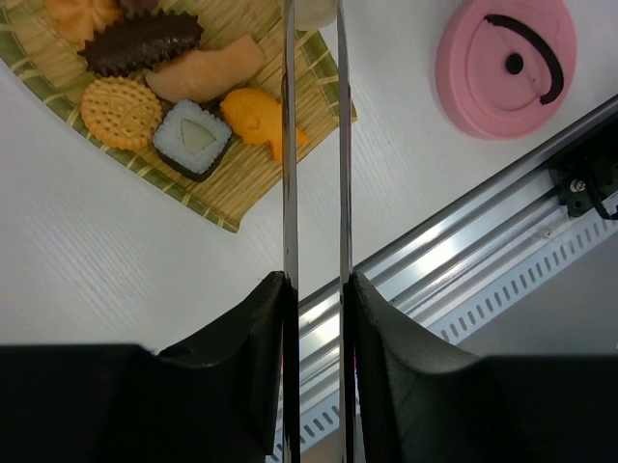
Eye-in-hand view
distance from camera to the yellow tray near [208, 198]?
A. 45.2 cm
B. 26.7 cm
B. 26.7 cm
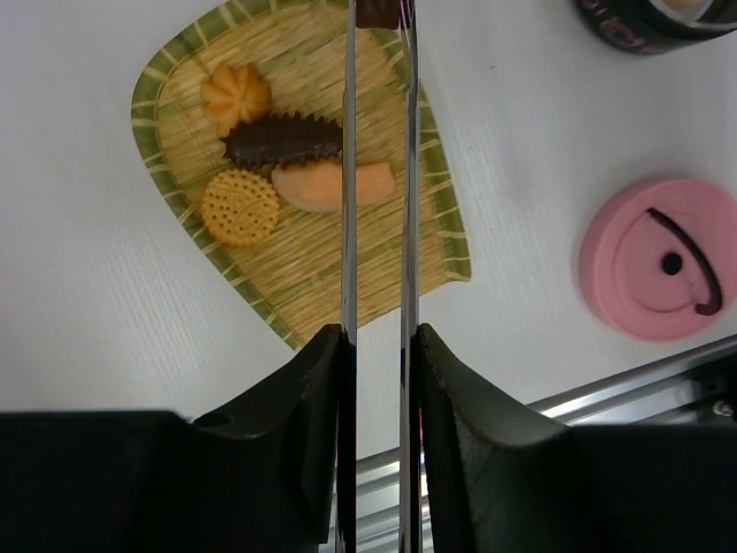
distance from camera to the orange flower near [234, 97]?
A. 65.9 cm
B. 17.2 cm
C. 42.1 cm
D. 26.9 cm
D. 26.9 cm
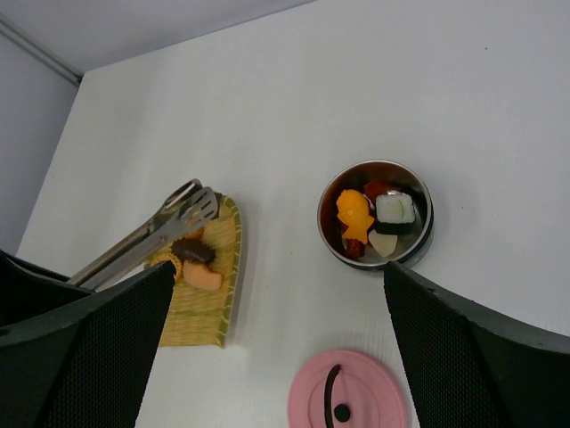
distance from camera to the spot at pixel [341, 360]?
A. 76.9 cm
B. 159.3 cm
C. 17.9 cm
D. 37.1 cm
D. 37.1 cm
